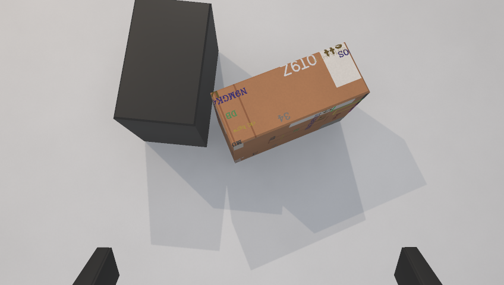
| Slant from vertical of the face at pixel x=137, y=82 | 90° |
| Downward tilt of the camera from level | 78° |
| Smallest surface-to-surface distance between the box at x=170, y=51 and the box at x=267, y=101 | 0.2 in |
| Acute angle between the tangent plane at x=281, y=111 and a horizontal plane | 0° |
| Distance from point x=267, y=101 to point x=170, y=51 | 2.0 in |
